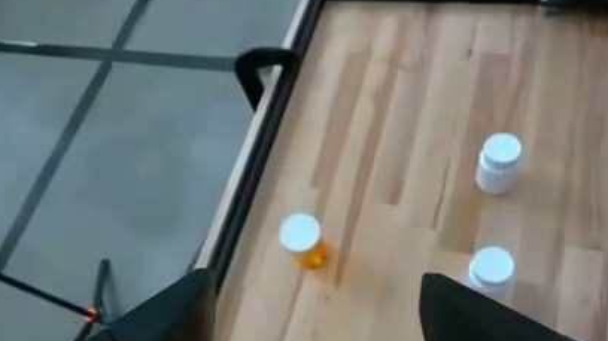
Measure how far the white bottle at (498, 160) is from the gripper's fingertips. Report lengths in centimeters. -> 44.7 cm
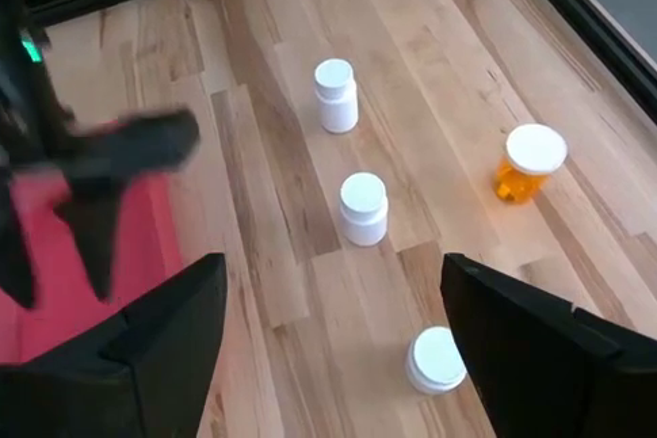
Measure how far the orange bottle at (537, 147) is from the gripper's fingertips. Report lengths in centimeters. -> 30.3 cm
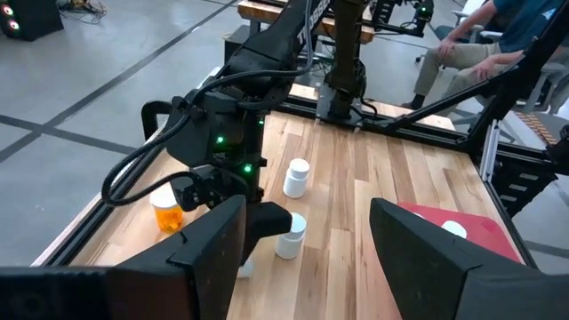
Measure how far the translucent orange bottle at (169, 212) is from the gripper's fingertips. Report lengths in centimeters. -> 36.7 cm
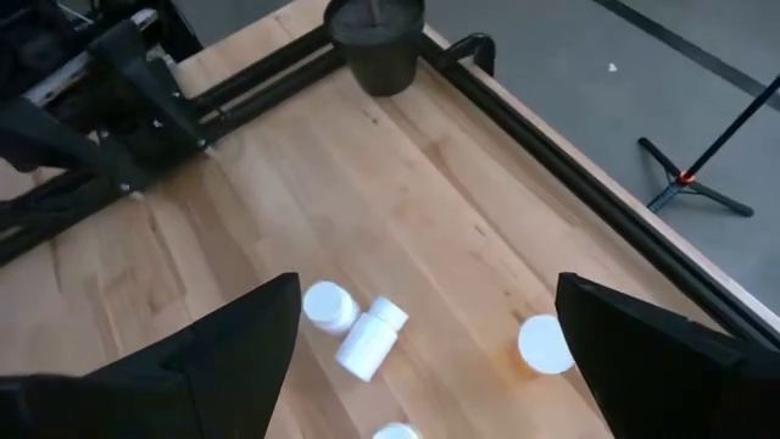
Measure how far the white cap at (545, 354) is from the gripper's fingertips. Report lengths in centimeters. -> 23.3 cm
